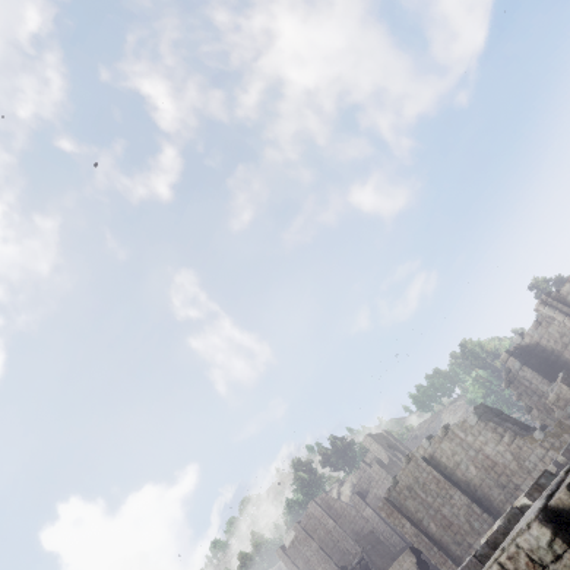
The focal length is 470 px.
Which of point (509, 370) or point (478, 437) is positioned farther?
point (509, 370)

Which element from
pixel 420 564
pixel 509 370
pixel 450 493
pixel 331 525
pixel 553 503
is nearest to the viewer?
pixel 553 503

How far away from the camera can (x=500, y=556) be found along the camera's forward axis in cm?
537

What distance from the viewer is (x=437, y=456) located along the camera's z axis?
1186 inches

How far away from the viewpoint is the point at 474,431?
92.5 feet

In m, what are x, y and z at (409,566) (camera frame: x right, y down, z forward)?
(8.30, 19.44, 33.15)

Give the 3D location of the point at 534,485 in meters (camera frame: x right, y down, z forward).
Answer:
(5.09, 4.24, 10.53)

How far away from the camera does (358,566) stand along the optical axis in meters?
50.2

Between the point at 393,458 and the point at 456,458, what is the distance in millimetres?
34184

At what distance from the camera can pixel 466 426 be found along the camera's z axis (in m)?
28.4

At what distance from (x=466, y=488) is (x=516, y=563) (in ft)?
88.3

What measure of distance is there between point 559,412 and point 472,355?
47571 millimetres

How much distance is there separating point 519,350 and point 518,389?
119 inches

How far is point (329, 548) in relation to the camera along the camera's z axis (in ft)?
197

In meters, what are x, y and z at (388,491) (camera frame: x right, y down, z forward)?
(6.83, 14.38, 33.25)

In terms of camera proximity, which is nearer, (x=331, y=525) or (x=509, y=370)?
(x=509, y=370)

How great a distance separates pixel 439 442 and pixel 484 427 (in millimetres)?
3182

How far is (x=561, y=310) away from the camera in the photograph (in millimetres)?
32646

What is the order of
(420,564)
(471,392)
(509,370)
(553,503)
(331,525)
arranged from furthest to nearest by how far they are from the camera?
(471,392) → (331,525) → (509,370) → (420,564) → (553,503)

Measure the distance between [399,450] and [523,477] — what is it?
3988cm

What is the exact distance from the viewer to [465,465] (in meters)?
29.0

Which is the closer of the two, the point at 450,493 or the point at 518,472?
the point at 518,472

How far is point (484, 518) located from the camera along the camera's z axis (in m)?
28.4
